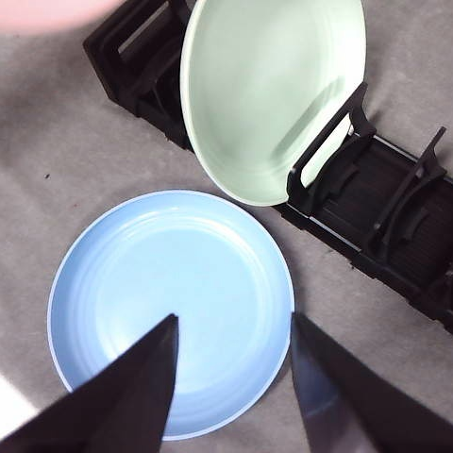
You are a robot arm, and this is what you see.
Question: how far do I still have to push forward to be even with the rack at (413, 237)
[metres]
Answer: 0.241m

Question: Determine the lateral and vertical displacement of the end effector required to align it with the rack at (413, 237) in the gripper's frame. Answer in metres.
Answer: right by 0.159m, down by 0.073m

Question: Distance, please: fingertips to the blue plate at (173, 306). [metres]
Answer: 0.252m

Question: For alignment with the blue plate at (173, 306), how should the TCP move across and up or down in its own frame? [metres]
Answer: left by 0.051m, down by 0.126m

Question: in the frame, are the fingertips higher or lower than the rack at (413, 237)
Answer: lower

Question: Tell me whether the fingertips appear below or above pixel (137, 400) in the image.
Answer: above

